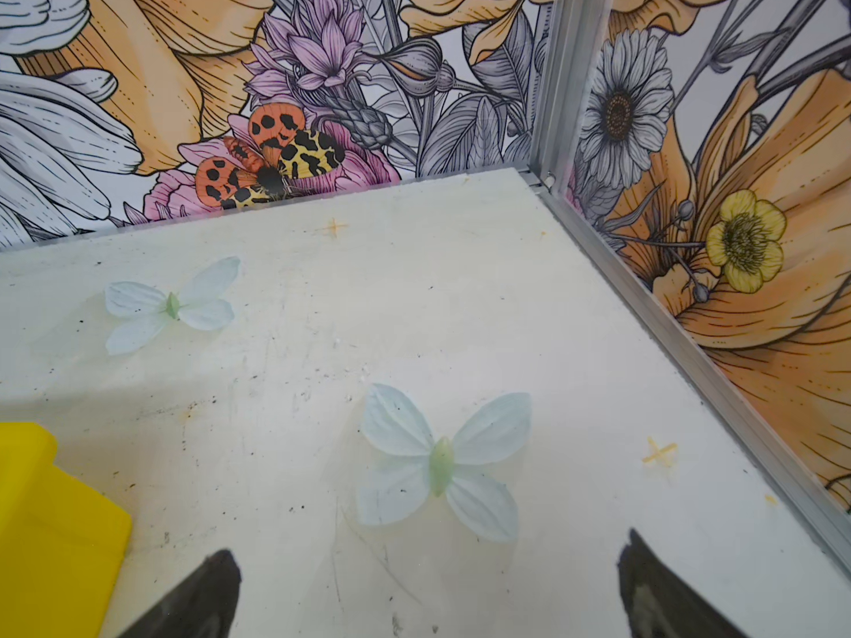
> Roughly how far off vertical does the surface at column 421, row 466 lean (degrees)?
89 degrees.
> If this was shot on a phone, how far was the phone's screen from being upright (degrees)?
46 degrees.
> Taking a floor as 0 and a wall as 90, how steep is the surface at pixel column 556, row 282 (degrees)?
0 degrees.
